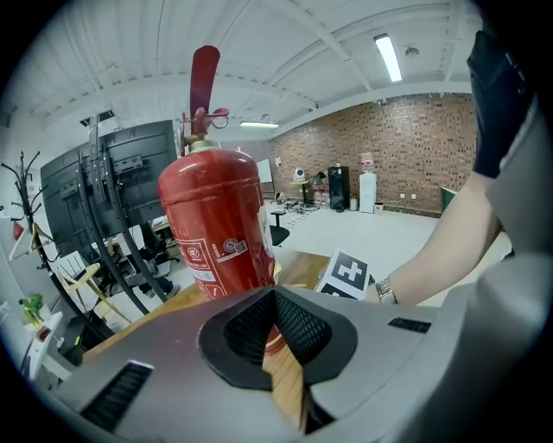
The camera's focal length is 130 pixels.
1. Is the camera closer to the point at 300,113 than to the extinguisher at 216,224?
No.
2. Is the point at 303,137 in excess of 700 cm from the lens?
No.
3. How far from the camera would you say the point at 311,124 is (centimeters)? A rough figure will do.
Depth: 300 cm.
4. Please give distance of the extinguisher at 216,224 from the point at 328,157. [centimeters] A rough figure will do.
Roughly 359 cm.
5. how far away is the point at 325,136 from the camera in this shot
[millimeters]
2864 mm or so.
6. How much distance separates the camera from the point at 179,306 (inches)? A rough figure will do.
14 in, roughly.
